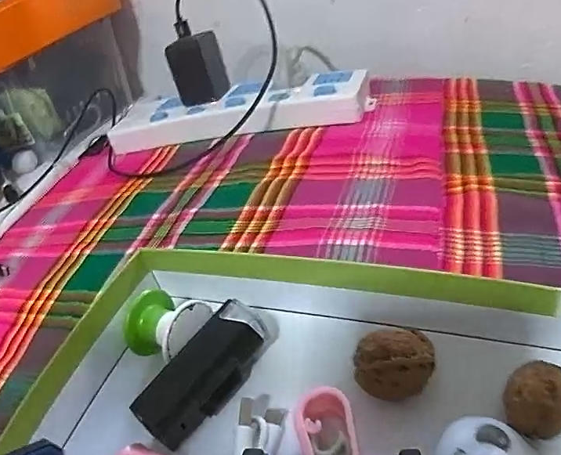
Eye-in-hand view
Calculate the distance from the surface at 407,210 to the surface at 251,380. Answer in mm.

141 mm

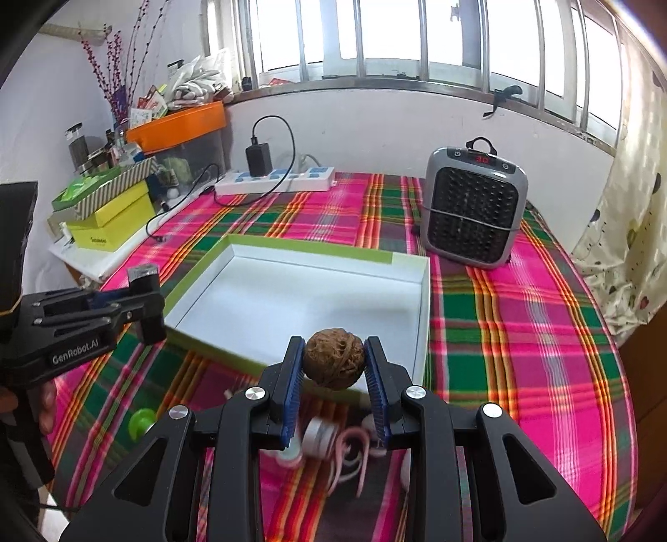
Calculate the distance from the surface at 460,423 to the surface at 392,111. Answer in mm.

579 mm

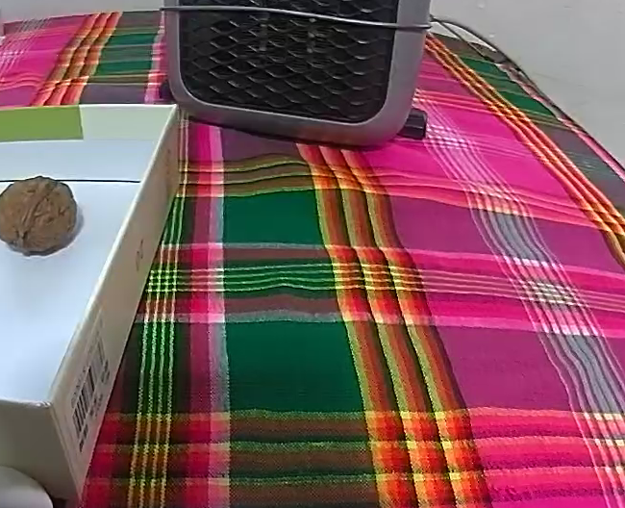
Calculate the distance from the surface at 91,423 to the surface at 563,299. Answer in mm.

174 mm

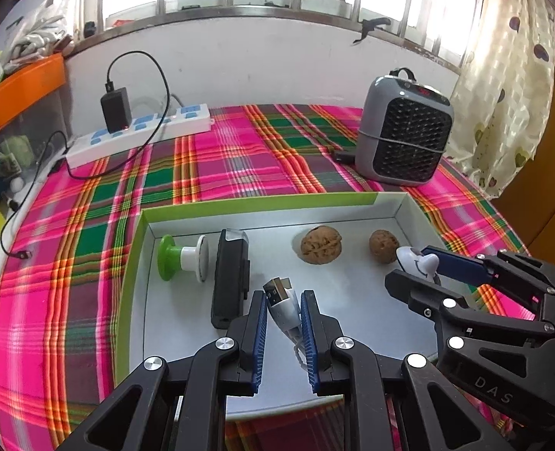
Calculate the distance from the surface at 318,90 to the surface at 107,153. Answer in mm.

451 mm

